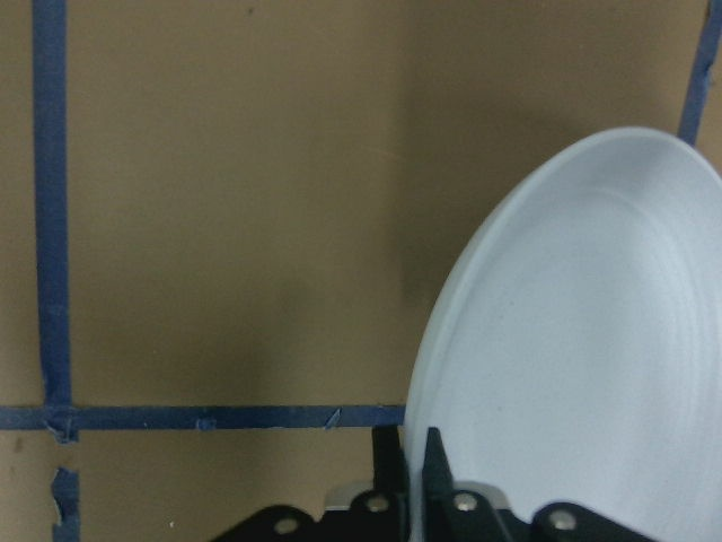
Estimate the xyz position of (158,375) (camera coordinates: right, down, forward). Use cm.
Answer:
(-7.9, 3.9, 20.1)

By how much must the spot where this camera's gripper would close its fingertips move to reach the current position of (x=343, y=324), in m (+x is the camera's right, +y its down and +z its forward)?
(-0.021, -0.037, 0.051)

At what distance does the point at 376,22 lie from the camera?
18.7 cm

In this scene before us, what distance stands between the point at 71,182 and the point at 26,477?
0.378ft

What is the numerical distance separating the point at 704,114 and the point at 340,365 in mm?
187

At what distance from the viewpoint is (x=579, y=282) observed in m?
0.223

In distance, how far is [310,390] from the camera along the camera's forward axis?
0.705ft

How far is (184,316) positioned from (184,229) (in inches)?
1.31

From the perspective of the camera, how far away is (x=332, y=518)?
0.112 metres

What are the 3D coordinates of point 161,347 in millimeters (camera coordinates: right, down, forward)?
(-77, 28, 199)

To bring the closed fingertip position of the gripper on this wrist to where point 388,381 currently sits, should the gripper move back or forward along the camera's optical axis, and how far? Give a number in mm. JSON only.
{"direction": "forward", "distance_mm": 60}

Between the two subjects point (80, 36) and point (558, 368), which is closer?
point (80, 36)

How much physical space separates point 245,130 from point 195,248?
0.047m

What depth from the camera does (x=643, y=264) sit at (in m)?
0.227

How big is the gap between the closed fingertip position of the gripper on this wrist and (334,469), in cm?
7.5

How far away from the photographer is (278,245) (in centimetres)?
19.8

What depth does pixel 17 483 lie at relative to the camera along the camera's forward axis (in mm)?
200

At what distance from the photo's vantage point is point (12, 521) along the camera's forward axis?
0.203 metres

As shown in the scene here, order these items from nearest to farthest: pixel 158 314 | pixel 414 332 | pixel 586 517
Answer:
pixel 586 517, pixel 158 314, pixel 414 332

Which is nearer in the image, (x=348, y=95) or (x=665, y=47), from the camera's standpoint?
(x=348, y=95)

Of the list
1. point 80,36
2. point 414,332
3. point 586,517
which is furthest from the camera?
point 414,332

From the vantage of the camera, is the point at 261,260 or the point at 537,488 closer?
the point at 261,260

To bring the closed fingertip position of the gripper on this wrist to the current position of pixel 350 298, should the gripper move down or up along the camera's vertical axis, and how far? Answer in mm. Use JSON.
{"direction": "up", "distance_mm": 47}

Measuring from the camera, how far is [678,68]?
0.704 ft

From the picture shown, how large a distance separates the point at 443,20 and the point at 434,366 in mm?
125

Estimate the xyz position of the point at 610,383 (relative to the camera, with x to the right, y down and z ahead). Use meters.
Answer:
(0.112, 0.050, 0.238)

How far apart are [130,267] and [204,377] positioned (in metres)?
0.051
